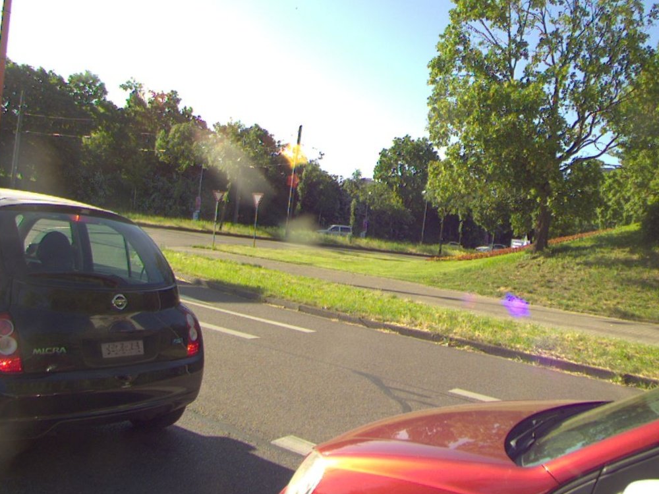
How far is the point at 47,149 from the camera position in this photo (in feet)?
219

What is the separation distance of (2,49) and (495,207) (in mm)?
27922

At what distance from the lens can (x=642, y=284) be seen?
18412 mm

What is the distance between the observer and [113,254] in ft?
13.6

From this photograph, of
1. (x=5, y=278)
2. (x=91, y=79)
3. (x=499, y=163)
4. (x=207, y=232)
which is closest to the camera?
(x=5, y=278)

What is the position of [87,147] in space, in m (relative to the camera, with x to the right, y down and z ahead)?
(-25.12, -10.04, 70.12)

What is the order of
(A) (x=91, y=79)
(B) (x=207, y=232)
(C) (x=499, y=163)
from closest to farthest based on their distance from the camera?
(C) (x=499, y=163) < (B) (x=207, y=232) < (A) (x=91, y=79)

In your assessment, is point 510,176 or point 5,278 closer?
point 5,278

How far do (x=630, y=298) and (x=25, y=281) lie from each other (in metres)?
17.1

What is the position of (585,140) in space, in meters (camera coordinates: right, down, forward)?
(9.39, -3.74, 23.15)

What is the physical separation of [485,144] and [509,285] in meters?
4.50

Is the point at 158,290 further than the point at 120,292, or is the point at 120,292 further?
the point at 158,290

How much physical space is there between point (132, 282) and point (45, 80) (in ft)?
234

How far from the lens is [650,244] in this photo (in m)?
21.7

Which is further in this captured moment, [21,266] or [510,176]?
[510,176]

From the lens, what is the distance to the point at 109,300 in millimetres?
3926

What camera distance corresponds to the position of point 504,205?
41.5m

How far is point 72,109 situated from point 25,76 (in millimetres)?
5229

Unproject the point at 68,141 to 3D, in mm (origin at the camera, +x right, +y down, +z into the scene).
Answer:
(-25505, -9988, 66074)

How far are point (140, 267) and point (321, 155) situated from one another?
194 feet

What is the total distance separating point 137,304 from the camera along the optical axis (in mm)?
4095

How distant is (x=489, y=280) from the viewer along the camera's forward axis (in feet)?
72.8

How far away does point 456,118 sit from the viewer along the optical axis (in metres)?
21.0
